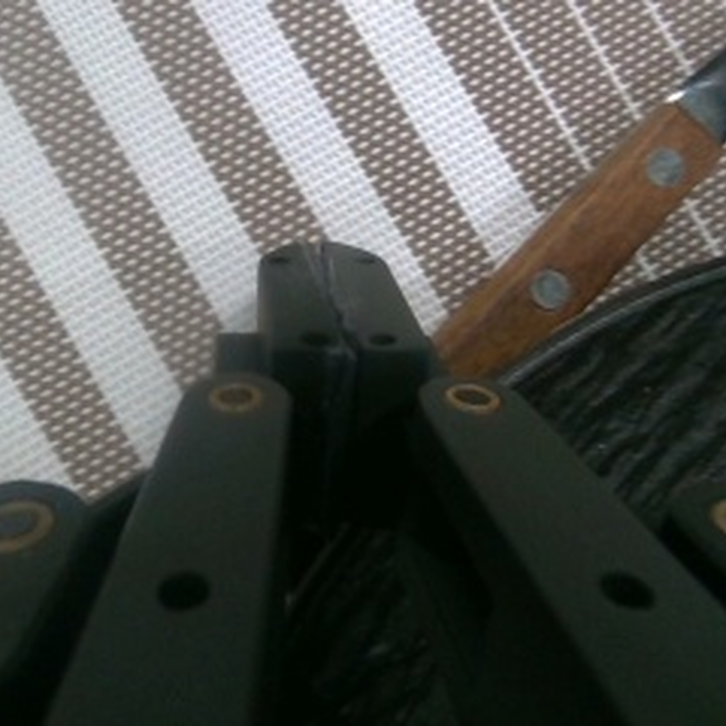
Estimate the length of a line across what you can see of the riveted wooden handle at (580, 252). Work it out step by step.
Actual size: about 1.3 cm
Endpoints: (548, 220), (608, 280)
Size in pixels = sqrt((608 - 548)^2 + (280 - 220)^2) = 85 px
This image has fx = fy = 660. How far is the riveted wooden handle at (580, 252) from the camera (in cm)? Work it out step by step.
Depth = focal length * actual size / size in pixels = 660 * 1.3 / 85 = 10.1 cm
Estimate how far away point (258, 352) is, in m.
0.09
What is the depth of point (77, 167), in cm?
10.8
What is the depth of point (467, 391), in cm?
8.0
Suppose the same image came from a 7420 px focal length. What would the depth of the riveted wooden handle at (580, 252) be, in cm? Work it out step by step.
Depth = focal length * actual size / size in pixels = 7420 * 1.3 / 85 = 113.5 cm
